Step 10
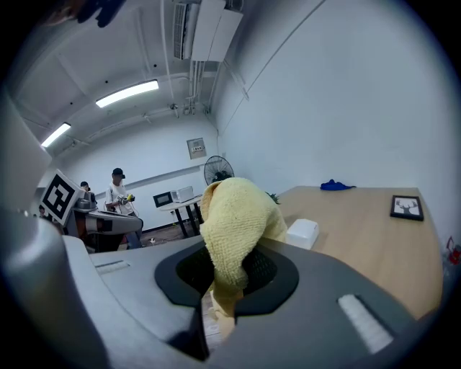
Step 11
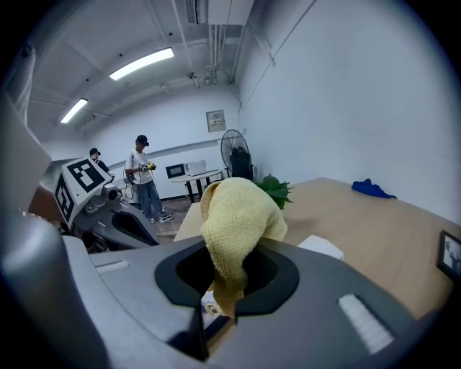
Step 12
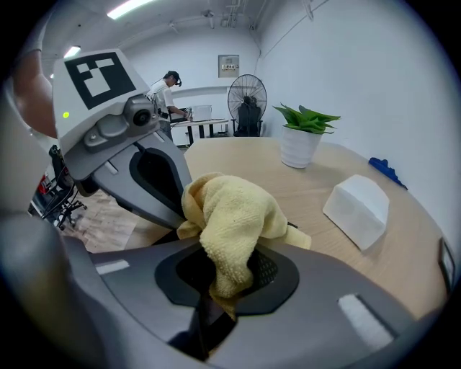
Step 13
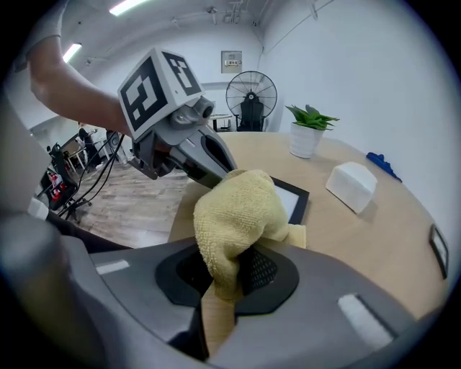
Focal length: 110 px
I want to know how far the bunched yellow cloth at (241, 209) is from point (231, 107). About 292.7 cm
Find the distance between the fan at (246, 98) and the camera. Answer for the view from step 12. About 178.2 cm
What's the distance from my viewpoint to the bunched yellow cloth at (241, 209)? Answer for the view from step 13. About 7.2 cm
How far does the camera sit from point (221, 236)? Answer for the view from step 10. About 6.8 cm
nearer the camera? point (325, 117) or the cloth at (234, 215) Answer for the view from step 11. The cloth at (234, 215)
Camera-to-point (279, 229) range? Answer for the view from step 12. About 10.0 cm
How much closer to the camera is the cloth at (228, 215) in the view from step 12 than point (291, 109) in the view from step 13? 19.7 cm
